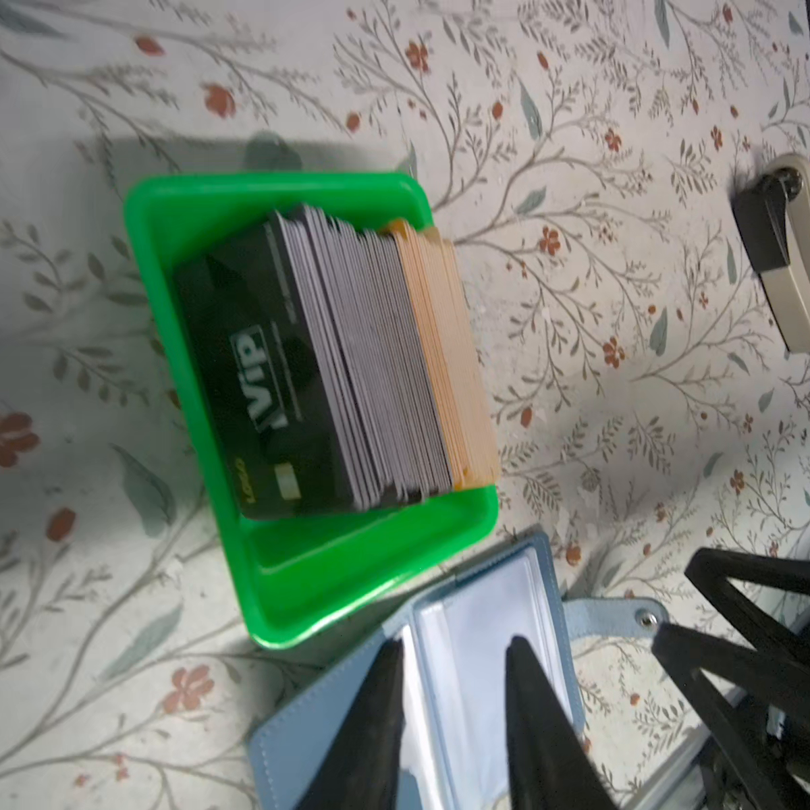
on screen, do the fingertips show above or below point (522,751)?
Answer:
Above.
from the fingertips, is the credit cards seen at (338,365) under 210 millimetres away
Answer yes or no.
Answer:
Yes.
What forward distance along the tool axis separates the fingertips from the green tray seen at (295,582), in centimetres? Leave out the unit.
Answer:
5.9
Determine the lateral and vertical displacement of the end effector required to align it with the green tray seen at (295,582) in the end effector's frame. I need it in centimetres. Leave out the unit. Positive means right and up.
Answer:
-5.5, -3.9
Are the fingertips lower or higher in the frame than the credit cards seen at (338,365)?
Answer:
Lower.
